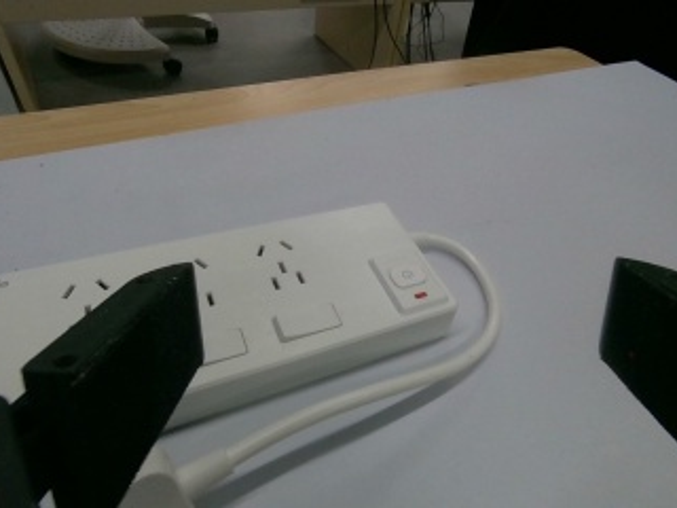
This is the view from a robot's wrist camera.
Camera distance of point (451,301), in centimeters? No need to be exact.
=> around 23 cm
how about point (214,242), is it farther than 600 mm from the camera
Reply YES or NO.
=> NO
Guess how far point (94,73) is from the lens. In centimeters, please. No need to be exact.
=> around 159 cm
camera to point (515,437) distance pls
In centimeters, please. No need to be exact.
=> around 21 cm
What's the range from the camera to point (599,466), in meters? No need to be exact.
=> around 0.20 m
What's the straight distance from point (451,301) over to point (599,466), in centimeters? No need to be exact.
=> around 10 cm
